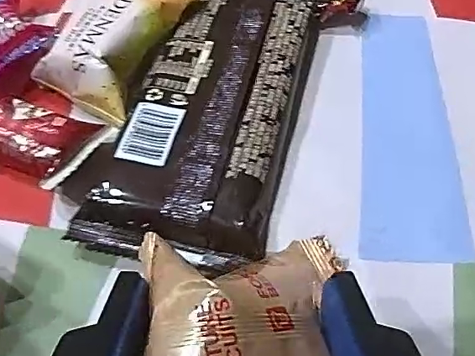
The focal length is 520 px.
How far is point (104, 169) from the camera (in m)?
0.161
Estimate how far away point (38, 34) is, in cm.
19.8
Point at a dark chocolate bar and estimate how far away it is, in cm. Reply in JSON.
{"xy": [192, 168], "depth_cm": 15.7}
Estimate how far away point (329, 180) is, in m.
0.166
